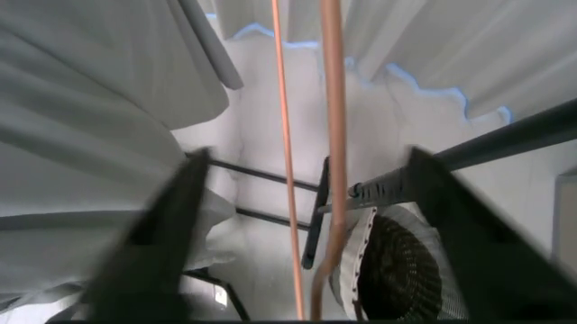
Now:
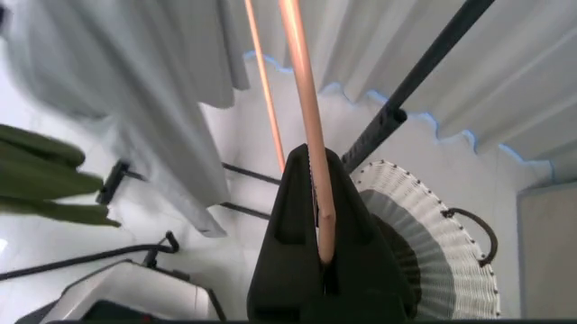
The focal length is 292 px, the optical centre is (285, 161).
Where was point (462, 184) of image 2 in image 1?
[491, 169]
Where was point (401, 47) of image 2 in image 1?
[428, 19]
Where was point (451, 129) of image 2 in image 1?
[483, 108]
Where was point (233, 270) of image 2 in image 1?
[244, 274]
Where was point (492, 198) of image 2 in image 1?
[526, 184]
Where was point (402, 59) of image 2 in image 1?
[428, 33]
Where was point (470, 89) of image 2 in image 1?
[511, 65]
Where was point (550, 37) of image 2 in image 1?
out of view
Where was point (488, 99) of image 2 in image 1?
[533, 79]
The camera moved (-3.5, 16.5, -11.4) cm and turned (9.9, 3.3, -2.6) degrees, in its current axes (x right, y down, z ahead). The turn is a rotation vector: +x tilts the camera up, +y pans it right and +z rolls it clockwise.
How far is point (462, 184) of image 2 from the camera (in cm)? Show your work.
In image 1: (491, 169)
Lens distortion: small
Without the rotation = (491, 169) rotated by (-9.9, -3.3, 2.6) degrees = (469, 228)
Disparity in y = 228 − 184 = 44 px
Pixels from centre = 228 − 161 = 67 px
Depth = (focal length × move down − pixels from centre × move ahead) / disparity = (292 × 16.5 − 67 × (-11.4)) / 44 = (4818 − (-763.8)) / 44 = 5581.8 / 44 = 126.9 cm
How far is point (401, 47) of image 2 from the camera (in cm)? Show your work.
In image 1: (428, 19)
Lens distortion: small
Without the rotation = (428, 19) rotated by (-9.9, -3.3, 2.6) degrees = (404, 85)
Disparity in y = 85 − 47 = 38 px
Pixels from centre = 85 − 161 = -76 px
Depth = (focal length × move down − pixels from centre × move ahead) / disparity = (292 × 16.5 − (-76) × (-11.4)) / 38 = (4818 − 866.4) / 38 = 3951.6 / 38 = 104.0 cm
